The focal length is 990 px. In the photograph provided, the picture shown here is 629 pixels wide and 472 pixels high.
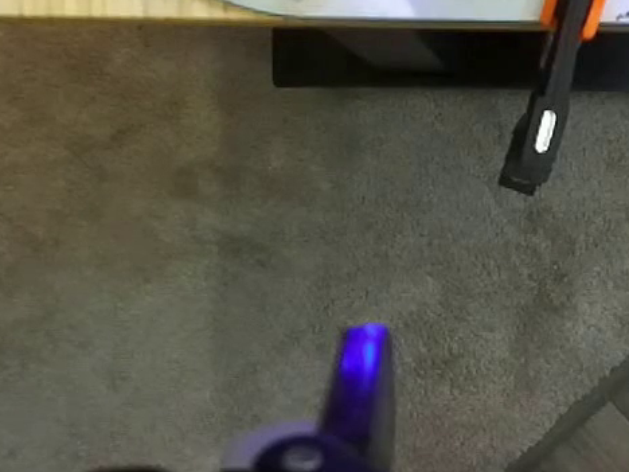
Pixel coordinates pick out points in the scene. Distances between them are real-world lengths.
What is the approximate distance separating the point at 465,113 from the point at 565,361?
33.8cm

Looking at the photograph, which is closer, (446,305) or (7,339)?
(446,305)

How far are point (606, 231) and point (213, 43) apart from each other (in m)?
0.557

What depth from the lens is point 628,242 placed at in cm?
118.9

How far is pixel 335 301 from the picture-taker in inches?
50.47

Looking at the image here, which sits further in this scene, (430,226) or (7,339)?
(7,339)

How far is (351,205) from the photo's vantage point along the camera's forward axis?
127.4 centimetres

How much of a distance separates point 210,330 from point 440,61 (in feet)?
1.513

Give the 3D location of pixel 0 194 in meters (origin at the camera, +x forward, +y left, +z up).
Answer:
(1.384, 0.401, 0.053)

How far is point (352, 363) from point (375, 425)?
0.016m

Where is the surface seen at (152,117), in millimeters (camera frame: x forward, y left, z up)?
(1334, 202, 151)

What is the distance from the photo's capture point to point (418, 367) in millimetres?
1258

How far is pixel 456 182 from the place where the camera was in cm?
124.0

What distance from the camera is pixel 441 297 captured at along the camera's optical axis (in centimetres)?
124.9

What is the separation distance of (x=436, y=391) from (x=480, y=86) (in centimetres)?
39.1

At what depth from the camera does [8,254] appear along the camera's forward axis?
1383mm

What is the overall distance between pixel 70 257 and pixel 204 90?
28.2 cm

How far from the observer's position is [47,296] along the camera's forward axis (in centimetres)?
137.1

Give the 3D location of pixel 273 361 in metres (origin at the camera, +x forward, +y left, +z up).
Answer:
(1.302, 0.050, -0.163)

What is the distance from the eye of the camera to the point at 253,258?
1.306 m
